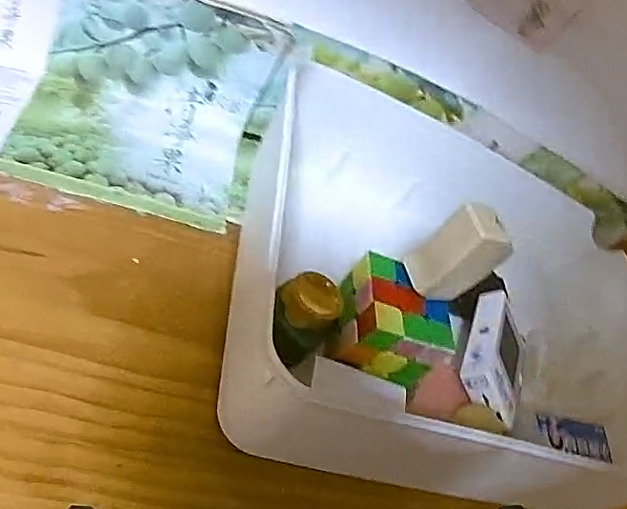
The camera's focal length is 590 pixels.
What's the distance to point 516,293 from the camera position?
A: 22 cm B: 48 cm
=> B: 48 cm
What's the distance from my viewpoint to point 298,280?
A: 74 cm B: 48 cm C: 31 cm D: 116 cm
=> C: 31 cm
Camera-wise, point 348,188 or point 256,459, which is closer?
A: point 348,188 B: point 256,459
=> B: point 256,459
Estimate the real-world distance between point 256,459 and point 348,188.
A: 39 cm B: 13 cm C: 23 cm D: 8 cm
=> C: 23 cm
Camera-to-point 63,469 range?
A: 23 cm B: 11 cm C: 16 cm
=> A: 23 cm
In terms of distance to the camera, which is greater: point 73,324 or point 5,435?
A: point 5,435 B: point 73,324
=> B: point 73,324
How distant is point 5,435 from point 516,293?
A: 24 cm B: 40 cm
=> B: 40 cm
